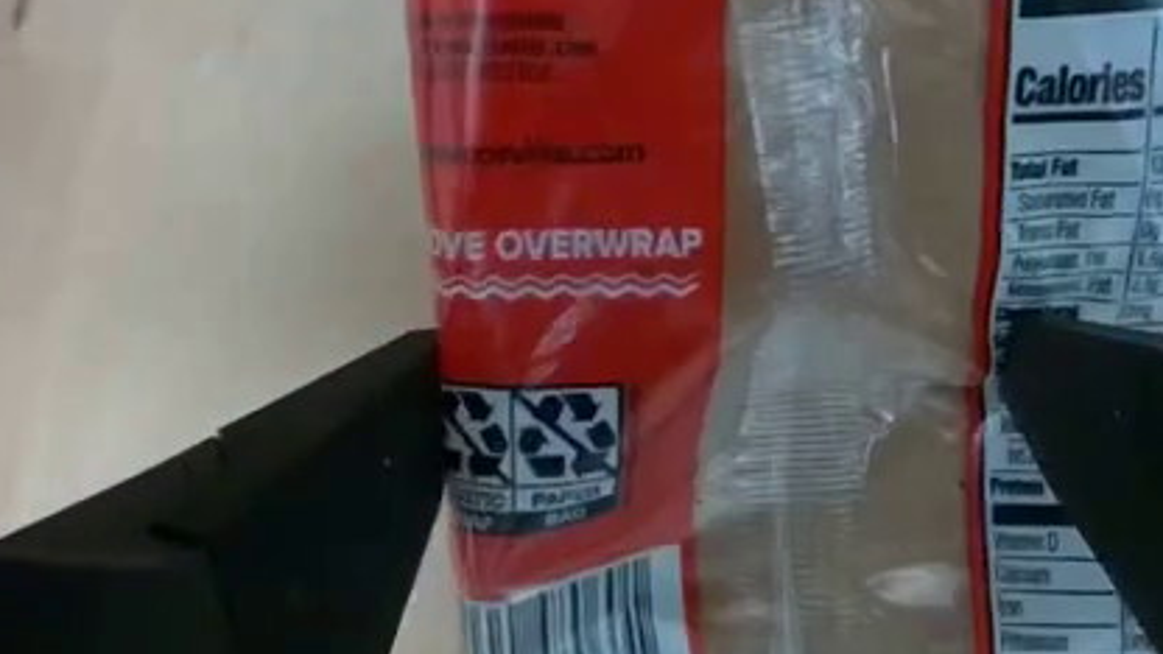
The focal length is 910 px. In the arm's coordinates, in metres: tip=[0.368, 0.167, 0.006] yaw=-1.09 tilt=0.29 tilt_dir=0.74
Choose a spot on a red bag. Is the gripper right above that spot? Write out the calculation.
Red bag: at (840, 199)
Going straight down, the gripper lands at: (734, 365)
Error right in the image ≈ 0.012 m
Error up in the image ≈ 0.020 m
Image right, in the arm's axes = (cos(yaw), sin(yaw)) = (cos(-1.09), sin(-1.09)) = (0.462, -0.887)
Image up, in the arm's axes = (-sin(yaw), cos(yaw)) = (0.887, 0.462)
Move = error right × image right + error up × image up = 0.012 × (0.462, -0.887) + 0.020 × (0.887, 0.462) = (0.023, -0.001) m
New position = tip + move = (0.368, 0.167) + (0.023, -0.001) = (0.391, 0.166) m
Length of the move = √(0.023² + (-0.001)²) = 0.023 m
Lined up (within 0.02 m)? 0.023 ≥ 0.02, so no
